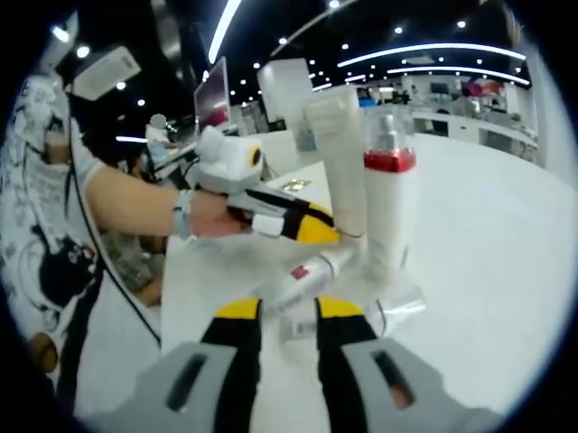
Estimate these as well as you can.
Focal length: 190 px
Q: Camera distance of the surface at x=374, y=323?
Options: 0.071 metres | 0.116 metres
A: 0.116 metres
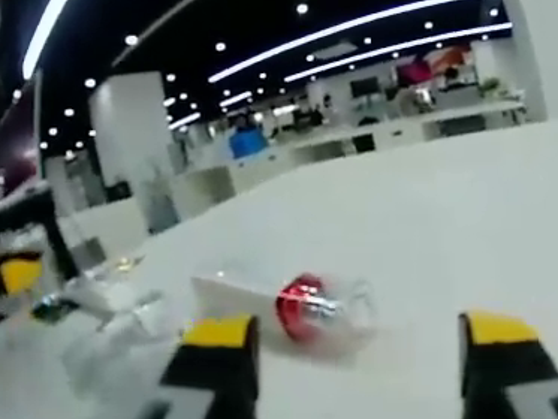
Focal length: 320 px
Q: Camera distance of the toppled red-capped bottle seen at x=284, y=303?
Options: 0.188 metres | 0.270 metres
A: 0.188 metres
